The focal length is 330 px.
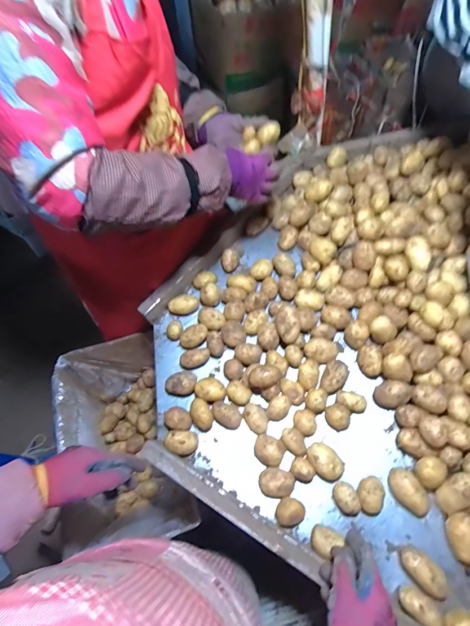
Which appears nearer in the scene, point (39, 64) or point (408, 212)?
point (39, 64)

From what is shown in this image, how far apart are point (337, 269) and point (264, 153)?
26.8 cm

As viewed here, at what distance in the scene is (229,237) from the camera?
76.1 centimetres

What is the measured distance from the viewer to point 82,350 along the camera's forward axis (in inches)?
30.57

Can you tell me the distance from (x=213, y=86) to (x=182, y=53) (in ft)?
0.56

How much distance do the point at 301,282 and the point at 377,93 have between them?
97.6 centimetres

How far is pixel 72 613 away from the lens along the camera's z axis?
0.23 meters

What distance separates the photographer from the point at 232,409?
58.9 centimetres

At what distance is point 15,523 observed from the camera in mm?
393

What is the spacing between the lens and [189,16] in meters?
1.18

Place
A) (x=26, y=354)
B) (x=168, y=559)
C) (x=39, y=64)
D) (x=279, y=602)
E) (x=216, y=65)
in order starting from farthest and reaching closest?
(x=26, y=354)
(x=216, y=65)
(x=279, y=602)
(x=168, y=559)
(x=39, y=64)

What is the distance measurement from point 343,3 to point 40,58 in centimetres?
126.8

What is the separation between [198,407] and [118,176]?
0.38 metres

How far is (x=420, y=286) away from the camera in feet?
2.05

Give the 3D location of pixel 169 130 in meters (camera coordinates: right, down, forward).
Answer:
(-0.112, -0.311, 0.569)

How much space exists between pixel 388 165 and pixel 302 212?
28.7 cm

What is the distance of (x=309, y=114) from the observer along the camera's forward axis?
2.506ft

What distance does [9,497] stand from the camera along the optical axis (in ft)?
1.28

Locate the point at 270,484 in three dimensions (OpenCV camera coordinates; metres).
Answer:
(0.055, 0.270, 0.524)

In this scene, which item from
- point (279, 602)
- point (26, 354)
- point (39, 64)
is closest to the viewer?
point (39, 64)

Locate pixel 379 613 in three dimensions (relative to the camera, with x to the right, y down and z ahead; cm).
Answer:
(16.1, 33.4, 37.1)

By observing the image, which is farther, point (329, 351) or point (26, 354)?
point (26, 354)

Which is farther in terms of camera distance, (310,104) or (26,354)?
(26,354)
